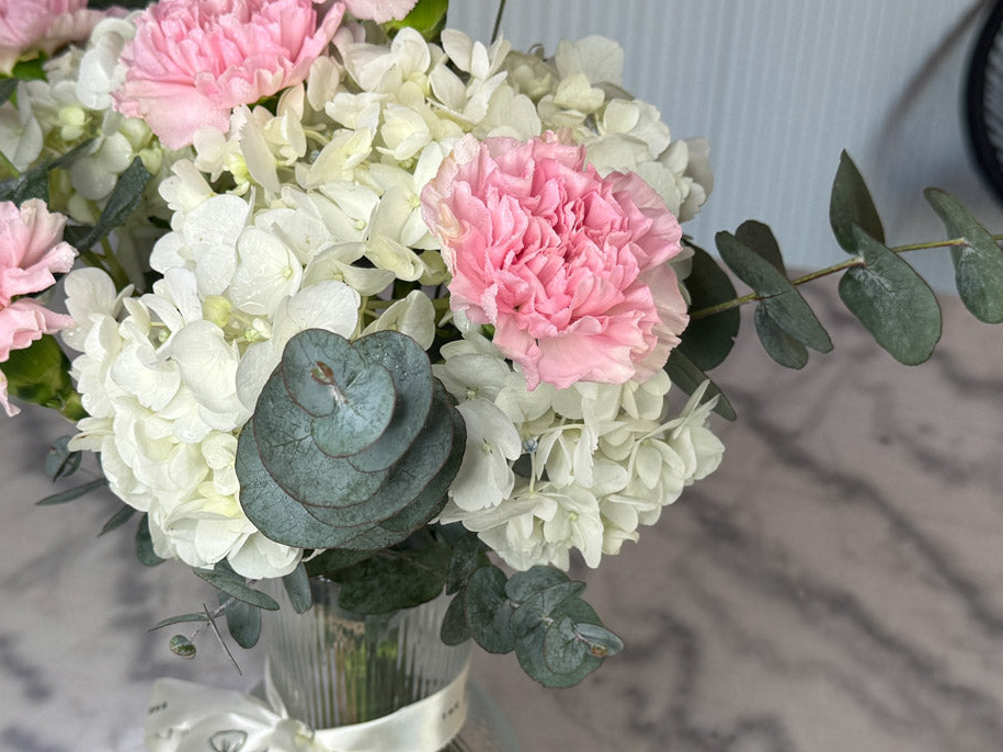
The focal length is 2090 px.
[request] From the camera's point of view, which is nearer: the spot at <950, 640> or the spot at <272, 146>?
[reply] spot at <272, 146>
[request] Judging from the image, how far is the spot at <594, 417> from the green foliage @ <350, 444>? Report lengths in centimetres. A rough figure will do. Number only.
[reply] 9
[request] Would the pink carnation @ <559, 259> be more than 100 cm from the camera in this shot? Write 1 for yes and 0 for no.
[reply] 0
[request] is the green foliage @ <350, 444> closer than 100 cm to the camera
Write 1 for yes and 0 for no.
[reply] 1
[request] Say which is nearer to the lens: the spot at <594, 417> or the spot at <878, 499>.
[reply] spot at <594, 417>
